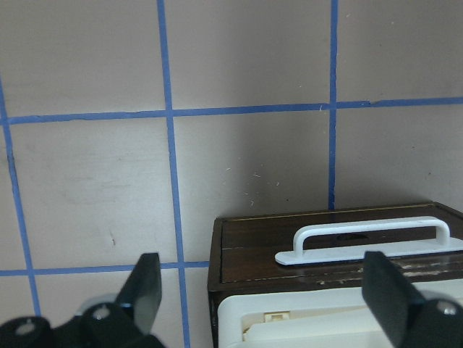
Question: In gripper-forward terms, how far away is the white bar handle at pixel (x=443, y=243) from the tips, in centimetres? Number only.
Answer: 19

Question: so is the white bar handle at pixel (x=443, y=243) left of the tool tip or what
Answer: nope

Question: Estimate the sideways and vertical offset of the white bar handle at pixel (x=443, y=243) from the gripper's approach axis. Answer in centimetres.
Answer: right by 20, down by 8

